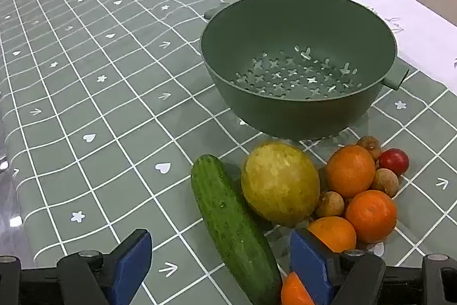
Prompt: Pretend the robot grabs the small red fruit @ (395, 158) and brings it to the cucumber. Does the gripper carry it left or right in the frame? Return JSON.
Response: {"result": "left"}

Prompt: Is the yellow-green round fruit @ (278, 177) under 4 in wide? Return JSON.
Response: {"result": true}

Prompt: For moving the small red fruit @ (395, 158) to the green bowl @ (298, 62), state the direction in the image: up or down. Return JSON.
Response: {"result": "up"}

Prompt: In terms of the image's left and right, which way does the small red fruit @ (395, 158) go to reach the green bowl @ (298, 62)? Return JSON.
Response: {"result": "left"}

